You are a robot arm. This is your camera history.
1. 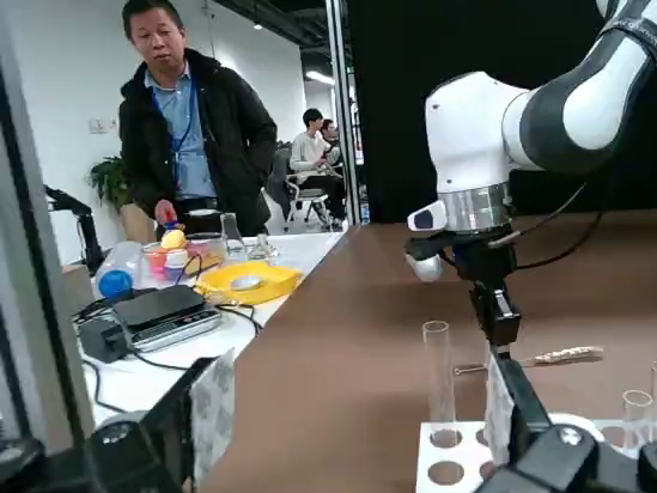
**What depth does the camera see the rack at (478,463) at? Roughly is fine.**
Approximately 299 mm.

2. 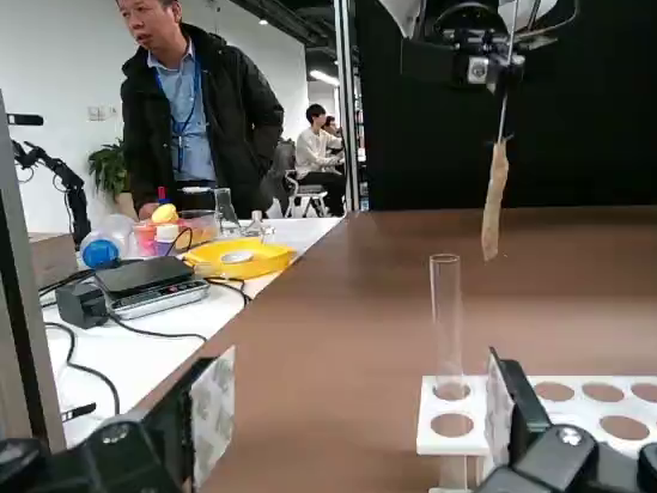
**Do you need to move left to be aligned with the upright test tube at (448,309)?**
No.

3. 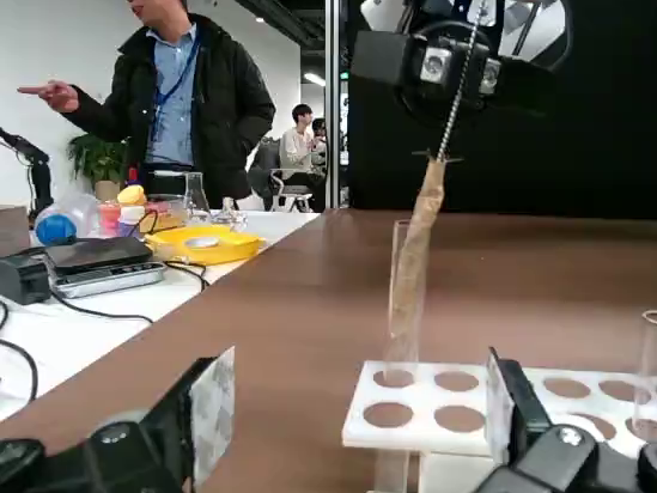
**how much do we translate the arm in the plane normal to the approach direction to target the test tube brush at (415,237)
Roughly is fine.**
22 mm to the right / 29 mm up.

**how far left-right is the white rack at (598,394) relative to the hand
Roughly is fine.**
114 mm to the right.

